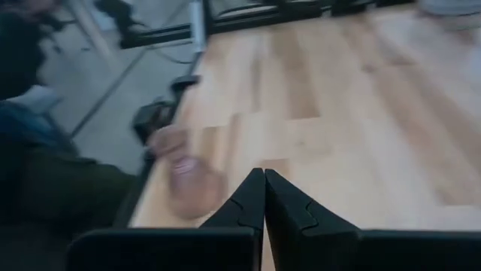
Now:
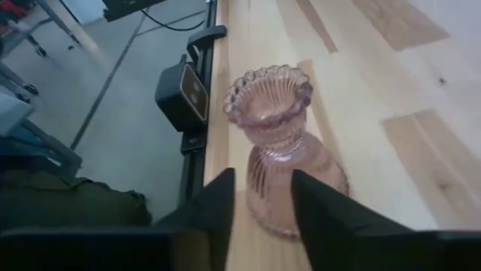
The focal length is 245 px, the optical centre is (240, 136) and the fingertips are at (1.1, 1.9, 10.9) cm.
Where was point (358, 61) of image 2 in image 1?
[266, 121]
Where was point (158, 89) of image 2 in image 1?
[135, 120]
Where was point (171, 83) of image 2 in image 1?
[144, 118]
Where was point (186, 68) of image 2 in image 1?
[154, 109]
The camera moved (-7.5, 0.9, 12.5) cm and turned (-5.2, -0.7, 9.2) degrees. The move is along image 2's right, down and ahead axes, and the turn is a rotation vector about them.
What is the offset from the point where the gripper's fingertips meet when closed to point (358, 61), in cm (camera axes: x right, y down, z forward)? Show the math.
Match in image 1: (266, 121)
Lens distortion: small
With the camera's turn undone = (266, 121) rotated by (5.2, 0.7, -9.2) degrees = (265, 94)
Shift in x = 265 - 358 = -93 px
Pixels from centre = 265 - 240 = 25 px
Depth = (focal length * move right - pixels from centre * move ahead) / shift = (245 * (-7.5) - 25 * 12.5) / (-93) = (-1837.5 - 312.5) / (-93) = -2150 / (-93) = 23.1 cm
Right of the camera = (x - centre x) * depth / focal length = (358 - 240) * 23.1 / 245 = 11.1 cm
Down from the camera = (y - centre y) * depth / focal length = (61 - 136) * 23.1 / 245 = -7.1 cm
Offset = (right, down, depth) - fingertips = (11.1, -7.1, 23.1) - (1.1, 1.9, 10.9) = (10.0, -9.0, 12.2) cm
Between the fingers? no
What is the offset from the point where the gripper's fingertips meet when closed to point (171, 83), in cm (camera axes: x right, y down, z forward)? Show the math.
Match in image 1: (144, 118)
Lens distortion: small, but there's too little parallax to triangulate reliably
Depth by eye ≈ 20.4 cm
Right of the camera = (x - centre x) * depth / focal length = (171 - 240) * 20.4 / 245 = -5.7 cm
Down from the camera = (y - centre y) * depth / focal length = (83 - 136) * 20.4 / 245 = -4.4 cm
Offset = (right, down, depth) - fingertips = (-5.7, -4.4, 20.4) - (1.1, 1.9, 10.9) = (-6.8, -6.3, 9.5) cm
Between the fingers? no
